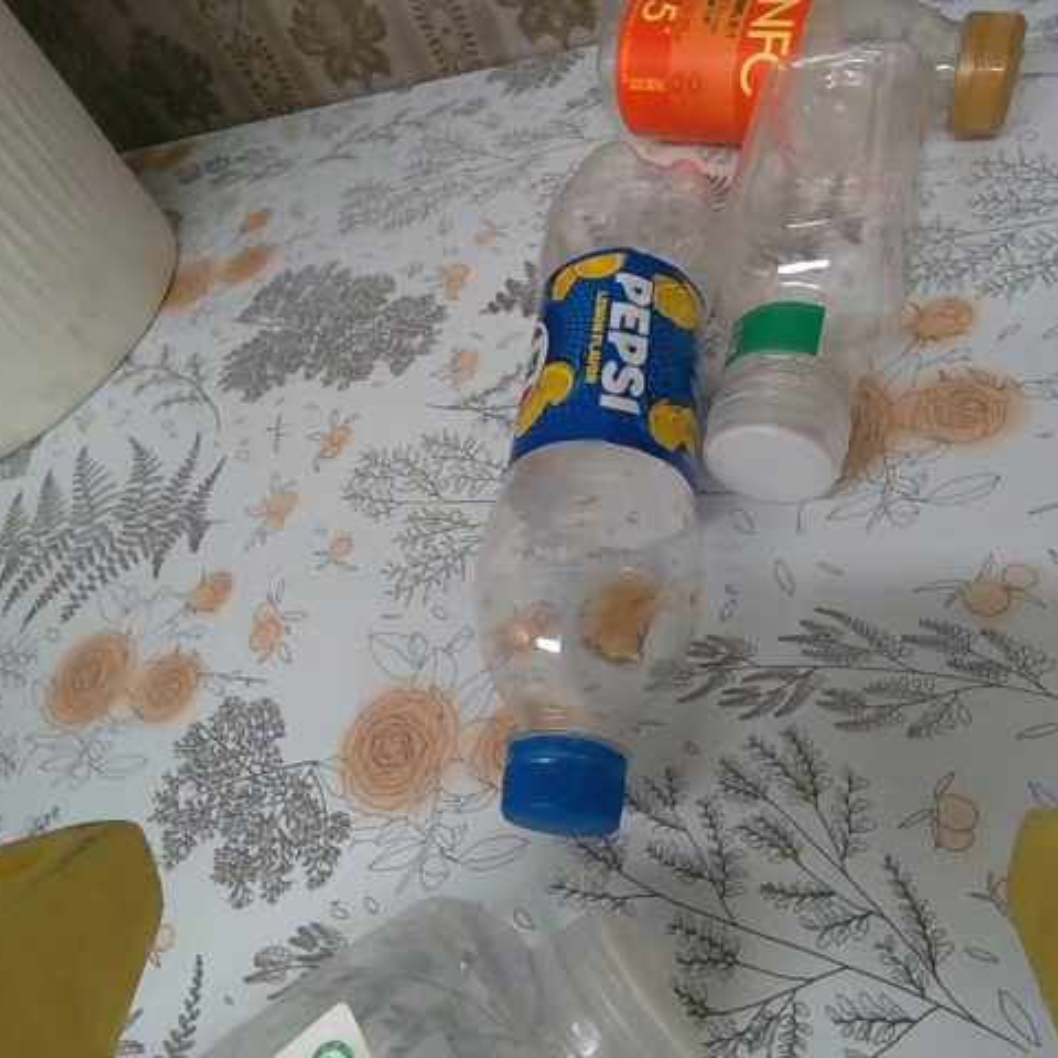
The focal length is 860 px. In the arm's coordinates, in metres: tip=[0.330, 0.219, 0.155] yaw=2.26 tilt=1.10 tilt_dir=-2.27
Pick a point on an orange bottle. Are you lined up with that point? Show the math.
Orange bottle: pixel (732, 34)
Going straight down, the gripper lands at: (782, 1012)
Error right in the image ≈ 0.042 m (as if seen from straight overhead; perspective puts the point's pixel left of the landing spot)
Error up in the image ≈ 0.318 m
Image right, in the arm's axes = (cos(yaw), sin(yaw)) = (cos(2.26), sin(2.26)) = (-0.636, 0.772)
Image up, in the arm's axes = (-sin(yaw), cos(yaw)) = (-0.772, -0.636)
Move = error right · image right + error up · image up = 0.042 · (-0.636, 0.772) + 0.318 · (-0.772, -0.636) = (-0.272, -0.170) m
Goal = tip + move = (0.330, 0.219) + (-0.272, -0.170) = (0.058, 0.049) m
Length of the move = √((-0.272)² + (-0.170)²) = 0.321 m
Lined up (within 0.02 m)? 0.321 ≥ 0.02, so no
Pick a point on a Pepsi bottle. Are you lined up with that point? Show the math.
Pepsi bottle: pixel (600, 508)
Going straight down, the gripper lands at: (782, 1012)
Error right in the image ≈ -0.019 m
Error up in the image ≈ 0.108 m
Image right, in the arm's axes = (cos(yaw), sin(yaw)) = (cos(2.26), sin(2.26)) = (-0.636, 0.772)
Image up, in the arm's axes = (-sin(yaw), cos(yaw)) = (-0.772, -0.636)
Move = error right · image right + error up · image up = -0.019 · (-0.636, 0.772) + 0.108 · (-0.772, -0.636) = (-0.071, -0.083) m
Goal = tip + move = (0.330, 0.219) + (-0.071, -0.083) = (0.259, 0.136) m
Length of the move = √((-0.071)² + (-0.083)²) = 0.109 m
Lined up (within 0.02 m)? 0.109 ≥ 0.02, so no
